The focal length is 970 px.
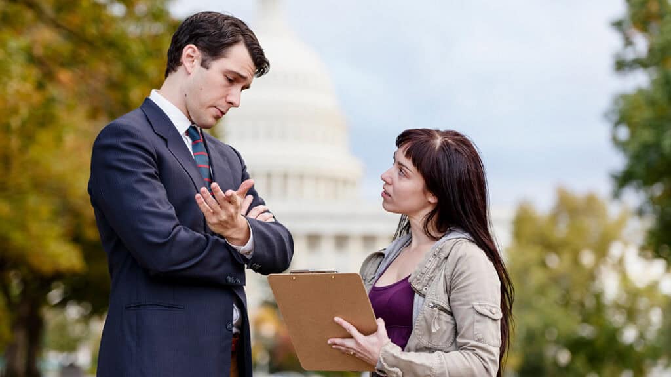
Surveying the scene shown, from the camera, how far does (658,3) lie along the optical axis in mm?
19594

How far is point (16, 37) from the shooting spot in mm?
11938

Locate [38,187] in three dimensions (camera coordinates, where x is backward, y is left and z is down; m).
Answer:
(-22.61, 6.93, -0.02)

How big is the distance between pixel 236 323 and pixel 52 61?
1048cm

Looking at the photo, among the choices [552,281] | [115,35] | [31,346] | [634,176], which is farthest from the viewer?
[552,281]

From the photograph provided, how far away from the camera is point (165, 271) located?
11.5ft

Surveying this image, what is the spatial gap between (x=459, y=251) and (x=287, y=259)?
2.25 feet

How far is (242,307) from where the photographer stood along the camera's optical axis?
386 centimetres

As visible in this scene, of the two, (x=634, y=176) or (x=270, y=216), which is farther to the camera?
(x=634, y=176)

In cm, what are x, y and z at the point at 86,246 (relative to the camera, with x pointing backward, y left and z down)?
(-2972, 763, 179)

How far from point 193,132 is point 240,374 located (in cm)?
101

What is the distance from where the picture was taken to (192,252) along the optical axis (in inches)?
140

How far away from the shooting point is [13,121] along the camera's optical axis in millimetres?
11695

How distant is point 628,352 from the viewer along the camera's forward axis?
2659cm

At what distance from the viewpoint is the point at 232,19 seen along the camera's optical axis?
3.89 meters

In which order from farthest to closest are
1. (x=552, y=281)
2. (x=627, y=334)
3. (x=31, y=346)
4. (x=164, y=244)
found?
1. (x=552, y=281)
2. (x=627, y=334)
3. (x=31, y=346)
4. (x=164, y=244)

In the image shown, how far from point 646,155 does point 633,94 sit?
195cm

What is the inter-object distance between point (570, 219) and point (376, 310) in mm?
70428

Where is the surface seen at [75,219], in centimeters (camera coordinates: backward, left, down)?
(-2536, 681, 81)

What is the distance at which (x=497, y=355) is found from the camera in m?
3.66

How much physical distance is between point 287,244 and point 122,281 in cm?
66

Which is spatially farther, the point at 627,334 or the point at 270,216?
the point at 627,334

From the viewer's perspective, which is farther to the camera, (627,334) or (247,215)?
(627,334)
